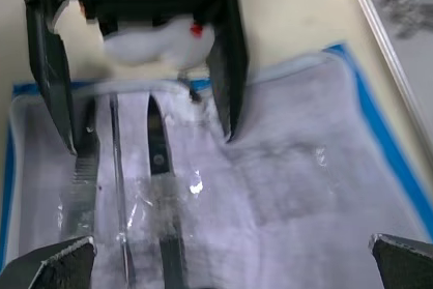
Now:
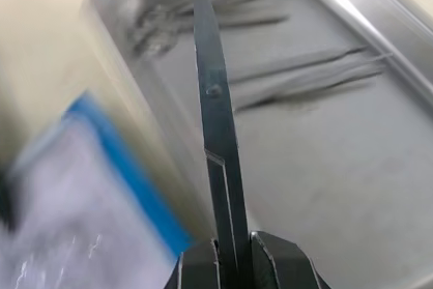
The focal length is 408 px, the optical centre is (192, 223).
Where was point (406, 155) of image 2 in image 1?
out of view
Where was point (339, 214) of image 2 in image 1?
out of view
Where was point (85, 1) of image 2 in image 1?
out of view
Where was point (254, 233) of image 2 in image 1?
on the gripper
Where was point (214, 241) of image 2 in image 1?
on the gripper
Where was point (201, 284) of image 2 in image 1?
on the gripper
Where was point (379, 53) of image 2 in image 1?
out of view
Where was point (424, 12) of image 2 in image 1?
out of view
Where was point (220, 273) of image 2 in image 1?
on the gripper
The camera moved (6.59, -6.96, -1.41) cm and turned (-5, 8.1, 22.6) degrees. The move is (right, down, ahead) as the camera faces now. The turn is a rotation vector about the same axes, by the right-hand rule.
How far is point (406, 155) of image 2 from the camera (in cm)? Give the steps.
Match in image 1: out of view, so can't triangulate
Depth ≈ 23.7 cm
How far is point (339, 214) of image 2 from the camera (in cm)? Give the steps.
Match in image 1: out of view, so can't triangulate
Depth ≈ 21.4 cm
